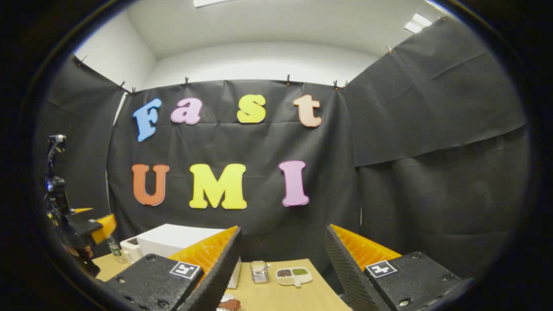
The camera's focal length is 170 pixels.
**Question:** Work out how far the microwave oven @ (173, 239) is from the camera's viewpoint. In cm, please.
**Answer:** 54.7

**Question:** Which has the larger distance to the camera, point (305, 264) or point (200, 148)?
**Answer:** point (200, 148)

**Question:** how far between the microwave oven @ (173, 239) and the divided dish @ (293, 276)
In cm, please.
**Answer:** 59.1

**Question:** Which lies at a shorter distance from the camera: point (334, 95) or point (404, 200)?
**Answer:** point (404, 200)

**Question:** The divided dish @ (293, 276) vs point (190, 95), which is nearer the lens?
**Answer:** divided dish @ (293, 276)

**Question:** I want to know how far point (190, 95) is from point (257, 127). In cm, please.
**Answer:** 57.4

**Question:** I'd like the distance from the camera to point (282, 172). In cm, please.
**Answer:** 99.8

